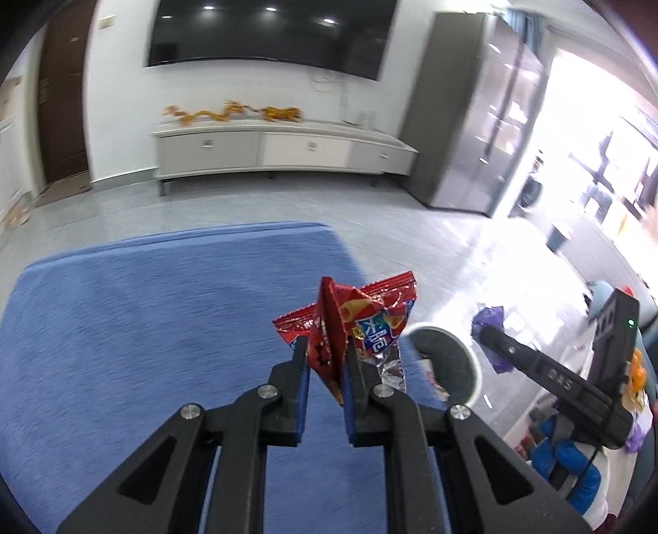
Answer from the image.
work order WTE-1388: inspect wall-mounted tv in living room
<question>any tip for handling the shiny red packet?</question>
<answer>grip it gently, it's crinkly and thin</answer>
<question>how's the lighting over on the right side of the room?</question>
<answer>it's very bright there, with the window area washed out by daylight.</answer>
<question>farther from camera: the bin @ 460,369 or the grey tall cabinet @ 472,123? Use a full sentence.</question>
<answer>Of the bin @ 460,369 and the grey tall cabinet @ 472,123, the one farther from the camera is the grey tall cabinet.</answer>
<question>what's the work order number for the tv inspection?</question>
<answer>the work order number is WTE-1388.</answer>
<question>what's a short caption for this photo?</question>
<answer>robot gripper holding a snack wrapper</answer>
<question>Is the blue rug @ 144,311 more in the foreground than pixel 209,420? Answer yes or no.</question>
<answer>no</answer>
